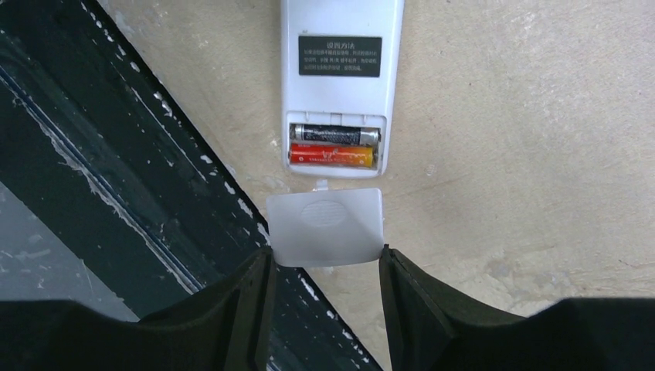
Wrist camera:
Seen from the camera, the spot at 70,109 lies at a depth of 0.178 m.
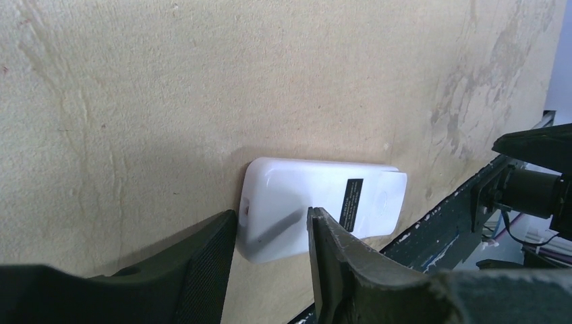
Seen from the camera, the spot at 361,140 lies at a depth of 0.208 m.
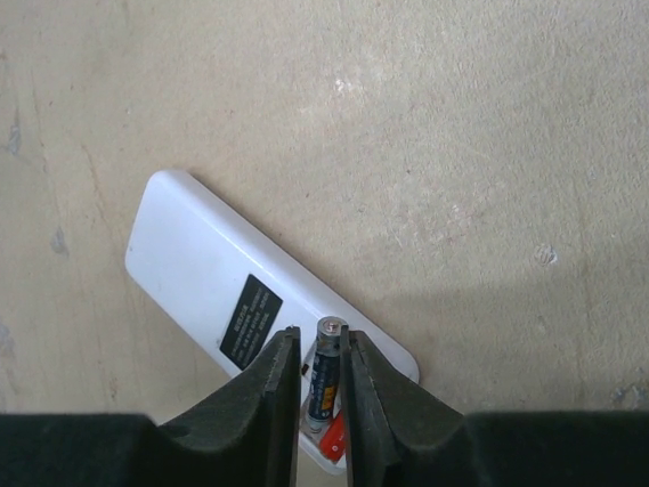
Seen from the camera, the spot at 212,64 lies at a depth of 0.200 m.
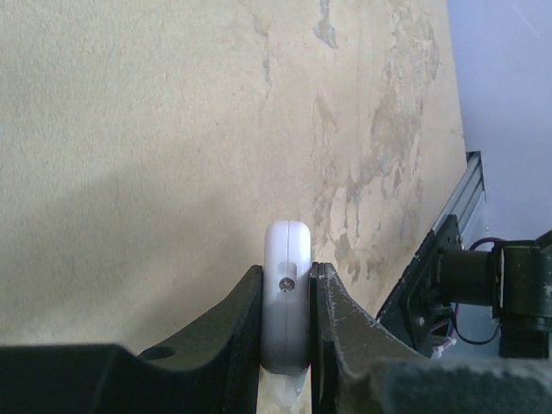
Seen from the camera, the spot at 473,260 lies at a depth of 0.426 m.
